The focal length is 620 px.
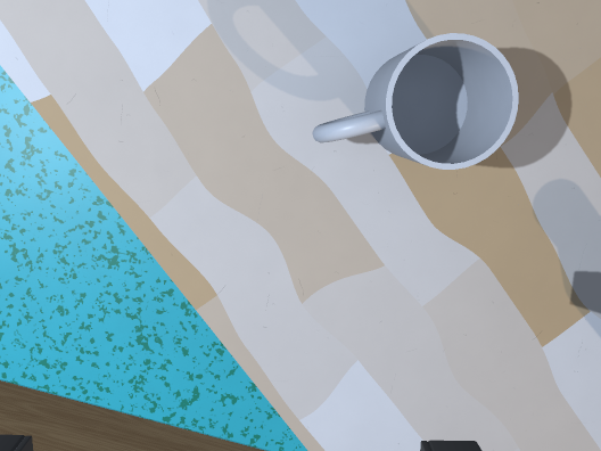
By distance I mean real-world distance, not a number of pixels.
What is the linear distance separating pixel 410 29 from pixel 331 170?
98 millimetres

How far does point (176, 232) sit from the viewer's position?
40.4 cm

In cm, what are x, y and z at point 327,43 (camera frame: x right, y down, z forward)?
(1.6, -11.1, 38.7)

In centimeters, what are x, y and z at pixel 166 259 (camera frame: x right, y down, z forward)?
(-8.7, 2.2, 40.7)

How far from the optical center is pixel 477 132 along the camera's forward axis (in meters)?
0.36

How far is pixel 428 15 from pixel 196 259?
0.691 feet

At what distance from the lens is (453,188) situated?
1.327 feet

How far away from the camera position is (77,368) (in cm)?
41.8

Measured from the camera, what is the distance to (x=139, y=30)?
0.38m

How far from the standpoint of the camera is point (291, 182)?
40.1cm

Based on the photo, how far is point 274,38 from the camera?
385 mm

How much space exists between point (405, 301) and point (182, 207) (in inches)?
6.27

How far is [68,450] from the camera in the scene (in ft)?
2.64

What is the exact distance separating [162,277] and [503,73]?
0.24 meters

